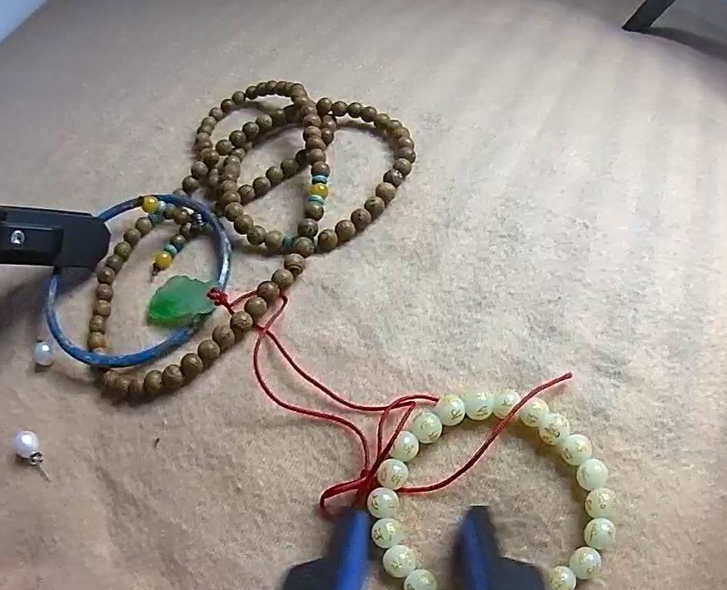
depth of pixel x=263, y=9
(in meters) About 0.289 m from the camera.
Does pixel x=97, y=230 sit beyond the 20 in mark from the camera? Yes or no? No.
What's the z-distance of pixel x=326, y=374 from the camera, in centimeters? Estimated at 14.0 cm.
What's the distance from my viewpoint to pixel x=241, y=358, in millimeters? I'd estimate 146 mm.
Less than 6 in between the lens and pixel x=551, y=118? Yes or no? No.
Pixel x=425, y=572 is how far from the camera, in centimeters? Depth: 10.4 cm.
